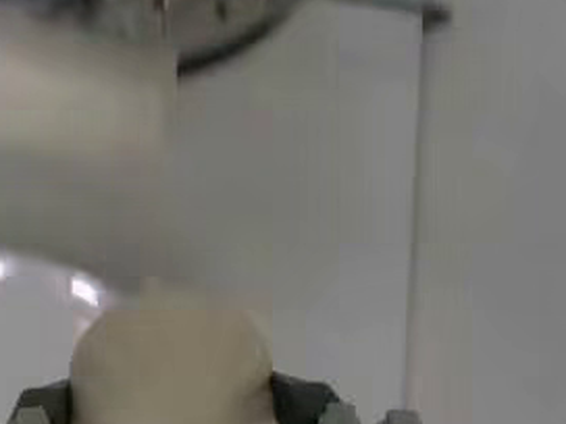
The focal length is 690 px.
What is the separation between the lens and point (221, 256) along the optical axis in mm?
486

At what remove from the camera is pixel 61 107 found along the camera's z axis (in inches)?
10.11

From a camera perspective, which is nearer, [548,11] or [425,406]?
[548,11]

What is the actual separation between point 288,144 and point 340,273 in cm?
10.3

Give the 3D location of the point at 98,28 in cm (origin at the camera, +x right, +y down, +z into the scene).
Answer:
(-8.7, -8.7, 31.6)

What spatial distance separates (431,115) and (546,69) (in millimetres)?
107

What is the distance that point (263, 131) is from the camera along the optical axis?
0.509 m

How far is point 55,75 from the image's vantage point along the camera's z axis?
25.4 cm

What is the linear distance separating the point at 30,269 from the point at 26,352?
0.179 ft

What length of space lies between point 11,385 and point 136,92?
0.239 metres

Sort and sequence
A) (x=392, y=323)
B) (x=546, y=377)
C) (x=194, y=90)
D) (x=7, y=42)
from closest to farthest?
(x=7, y=42) < (x=546, y=377) < (x=194, y=90) < (x=392, y=323)

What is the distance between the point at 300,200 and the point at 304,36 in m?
0.124

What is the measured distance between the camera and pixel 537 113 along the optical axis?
479 mm

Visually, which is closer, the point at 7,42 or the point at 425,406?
the point at 7,42

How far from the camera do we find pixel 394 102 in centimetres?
55.9

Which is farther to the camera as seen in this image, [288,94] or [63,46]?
[288,94]

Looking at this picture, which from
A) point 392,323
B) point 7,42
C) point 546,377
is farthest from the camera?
point 392,323

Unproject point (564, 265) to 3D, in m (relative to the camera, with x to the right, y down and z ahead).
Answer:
(0.162, 0.032, 0.443)

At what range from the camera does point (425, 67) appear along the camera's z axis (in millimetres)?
576

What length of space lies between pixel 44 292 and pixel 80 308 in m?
0.025

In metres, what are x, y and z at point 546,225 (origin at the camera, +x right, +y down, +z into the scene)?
(0.157, 0.009, 0.459)

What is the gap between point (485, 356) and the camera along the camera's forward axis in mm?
490

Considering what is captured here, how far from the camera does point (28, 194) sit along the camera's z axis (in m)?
0.431
